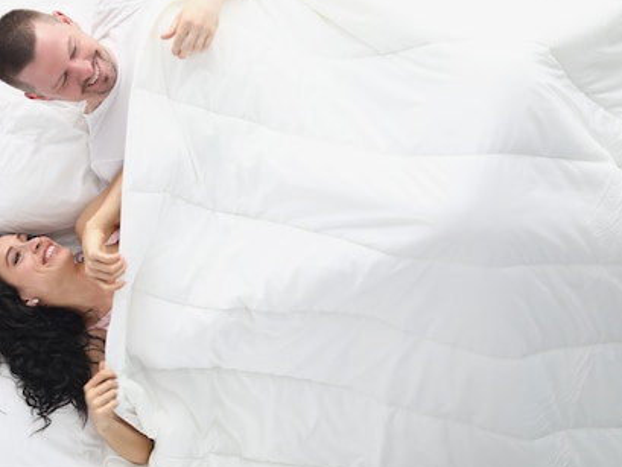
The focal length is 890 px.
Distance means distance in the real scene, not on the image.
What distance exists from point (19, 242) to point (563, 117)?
94 cm

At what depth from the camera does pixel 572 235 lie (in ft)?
4.32

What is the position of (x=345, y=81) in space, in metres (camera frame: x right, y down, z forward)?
(0.05, -0.24, 1.40)

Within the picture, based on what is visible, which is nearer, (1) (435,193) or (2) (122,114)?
(1) (435,193)

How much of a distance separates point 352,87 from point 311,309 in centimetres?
35

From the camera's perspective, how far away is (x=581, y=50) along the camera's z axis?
1.34 metres

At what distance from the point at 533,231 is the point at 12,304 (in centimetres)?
90

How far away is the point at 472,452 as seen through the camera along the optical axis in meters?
1.43

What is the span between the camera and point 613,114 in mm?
1419

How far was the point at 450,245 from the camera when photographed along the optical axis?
1.30m

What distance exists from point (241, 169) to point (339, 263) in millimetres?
231

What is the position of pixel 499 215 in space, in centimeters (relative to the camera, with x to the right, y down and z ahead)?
(27, -3, 128)

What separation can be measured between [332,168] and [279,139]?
0.36 feet

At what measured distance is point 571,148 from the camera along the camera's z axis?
1.30 metres

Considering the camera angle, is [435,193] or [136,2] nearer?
[435,193]

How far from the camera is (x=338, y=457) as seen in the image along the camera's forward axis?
148 centimetres

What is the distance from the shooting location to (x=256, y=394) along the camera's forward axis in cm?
149

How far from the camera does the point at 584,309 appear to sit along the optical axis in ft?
4.51

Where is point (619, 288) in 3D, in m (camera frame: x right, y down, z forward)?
(0.47, 0.08, 1.37)

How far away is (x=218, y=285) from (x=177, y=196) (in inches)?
6.4
